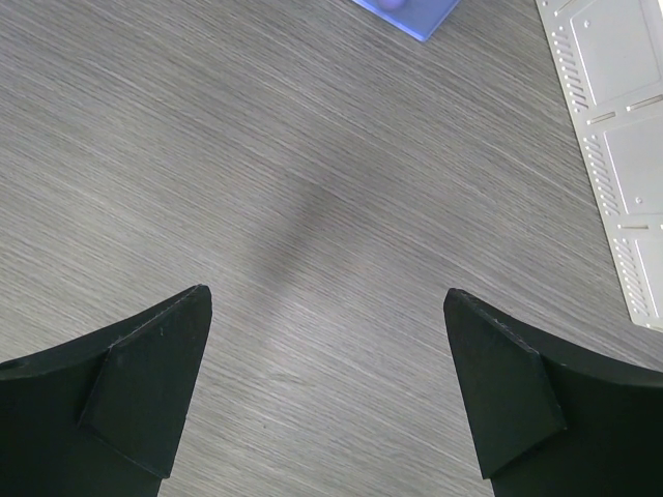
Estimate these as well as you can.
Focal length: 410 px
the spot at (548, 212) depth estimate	309 millimetres.
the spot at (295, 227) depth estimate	296 millimetres.
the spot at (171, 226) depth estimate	289 millimetres.
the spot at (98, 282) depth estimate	288 millimetres.
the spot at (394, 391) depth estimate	309 millimetres.
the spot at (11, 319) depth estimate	285 millimetres.
